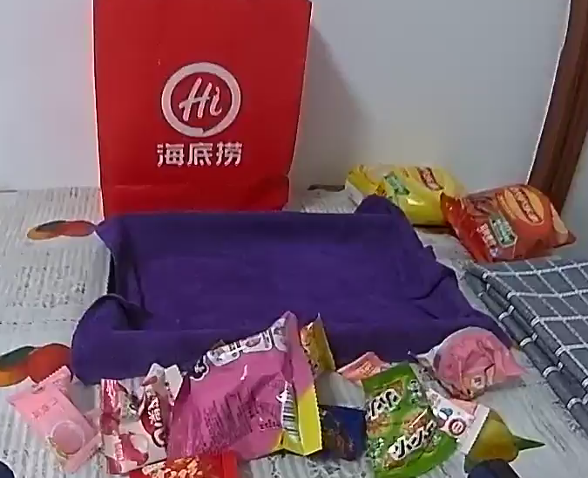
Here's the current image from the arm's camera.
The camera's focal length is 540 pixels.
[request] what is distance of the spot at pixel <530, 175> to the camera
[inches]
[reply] 34.3 inches
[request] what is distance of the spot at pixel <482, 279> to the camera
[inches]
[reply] 22.1 inches
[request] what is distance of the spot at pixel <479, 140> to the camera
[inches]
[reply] 32.0 inches
